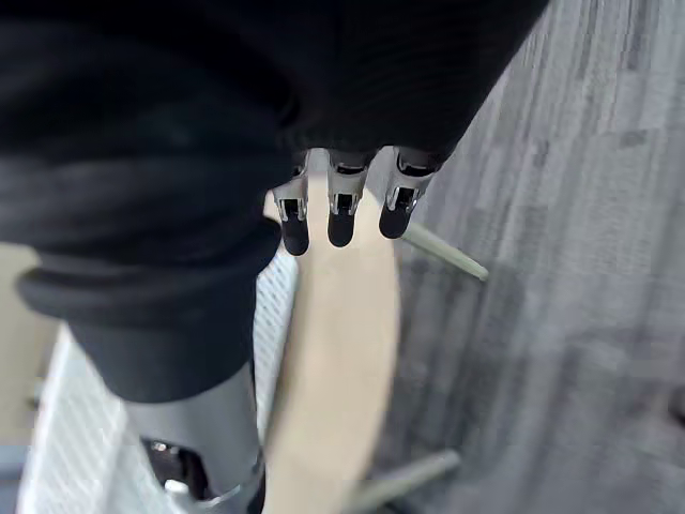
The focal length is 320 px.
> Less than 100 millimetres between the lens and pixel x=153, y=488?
no
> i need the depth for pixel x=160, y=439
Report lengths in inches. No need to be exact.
3 inches
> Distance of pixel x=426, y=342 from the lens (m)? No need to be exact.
0.70 metres
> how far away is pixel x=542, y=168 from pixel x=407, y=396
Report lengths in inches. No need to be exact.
21 inches
